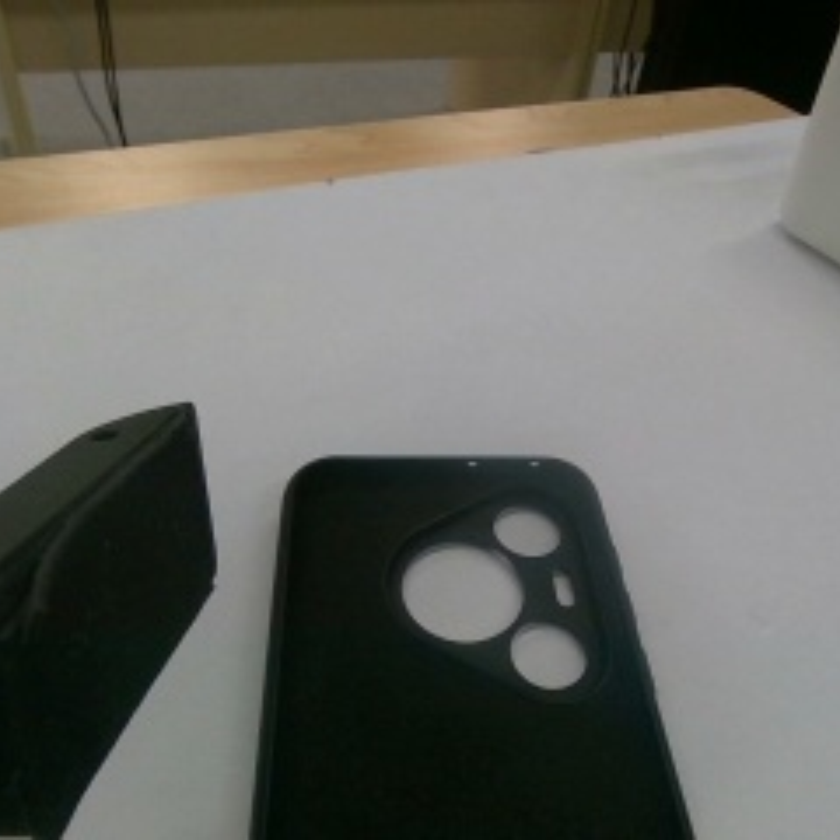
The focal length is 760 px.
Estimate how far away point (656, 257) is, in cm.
32.0
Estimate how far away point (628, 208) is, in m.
0.349
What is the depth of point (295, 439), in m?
0.213
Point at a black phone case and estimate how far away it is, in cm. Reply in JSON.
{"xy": [425, 747], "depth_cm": 15.2}
